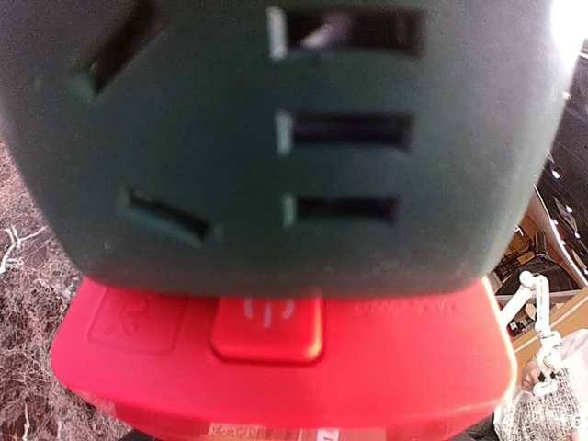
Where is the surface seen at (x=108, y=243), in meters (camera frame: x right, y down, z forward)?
(-0.030, 0.004, 0.047)

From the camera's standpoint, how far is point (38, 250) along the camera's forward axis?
0.293 metres

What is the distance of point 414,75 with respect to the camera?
0.032 m

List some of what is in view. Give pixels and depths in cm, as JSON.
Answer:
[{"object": "dark green cube", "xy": [276, 138], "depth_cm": 3.7}, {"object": "red cube", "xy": [276, 367], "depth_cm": 4.6}]

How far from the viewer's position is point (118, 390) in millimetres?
43

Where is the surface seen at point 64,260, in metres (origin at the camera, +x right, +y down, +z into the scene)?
(-0.267, 0.046, 0.314)

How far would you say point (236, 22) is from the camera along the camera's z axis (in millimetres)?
30

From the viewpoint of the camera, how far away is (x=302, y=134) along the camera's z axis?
0.037 metres

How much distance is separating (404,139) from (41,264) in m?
0.395

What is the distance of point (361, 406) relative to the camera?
1.61 inches

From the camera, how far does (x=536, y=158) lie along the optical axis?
3.7 centimetres

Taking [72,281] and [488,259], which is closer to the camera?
[488,259]

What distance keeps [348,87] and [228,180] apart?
19mm

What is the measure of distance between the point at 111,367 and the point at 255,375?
0.086 feet

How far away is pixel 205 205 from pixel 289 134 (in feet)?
0.050

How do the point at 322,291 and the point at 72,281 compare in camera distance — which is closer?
the point at 322,291

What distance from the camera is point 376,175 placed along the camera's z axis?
3.9 cm
